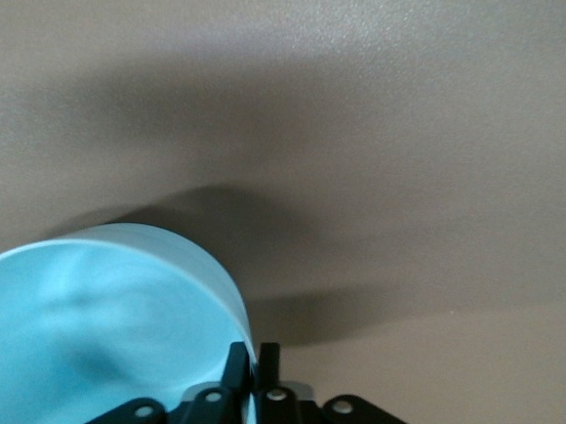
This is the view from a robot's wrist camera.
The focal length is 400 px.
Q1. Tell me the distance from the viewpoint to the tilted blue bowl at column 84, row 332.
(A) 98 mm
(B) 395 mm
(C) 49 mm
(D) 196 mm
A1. D

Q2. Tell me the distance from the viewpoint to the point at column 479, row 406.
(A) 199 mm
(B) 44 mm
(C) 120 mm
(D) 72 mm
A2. A

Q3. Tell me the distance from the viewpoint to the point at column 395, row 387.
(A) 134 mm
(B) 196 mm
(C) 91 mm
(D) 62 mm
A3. B

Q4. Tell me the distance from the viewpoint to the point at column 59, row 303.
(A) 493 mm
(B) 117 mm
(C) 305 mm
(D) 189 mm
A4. D

